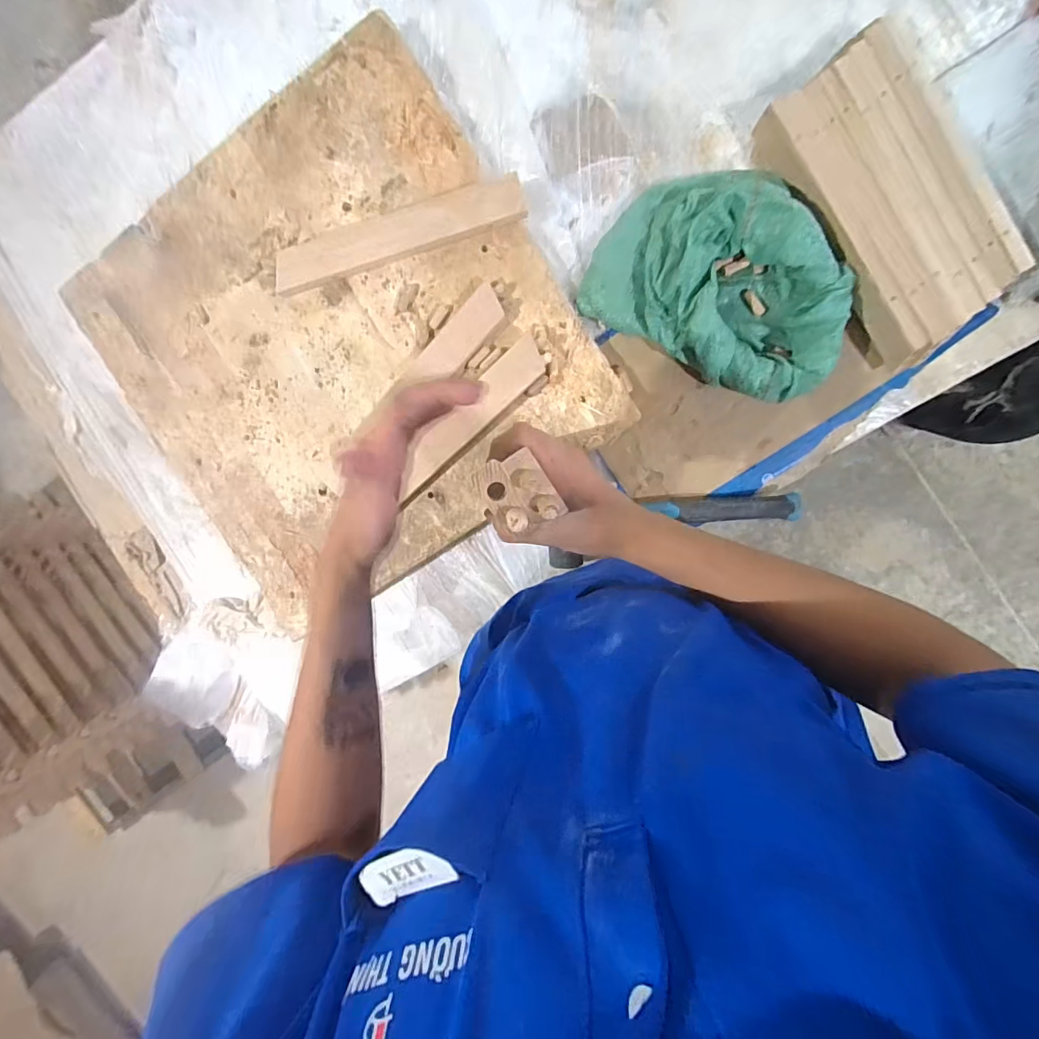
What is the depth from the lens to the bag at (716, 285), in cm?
60.7
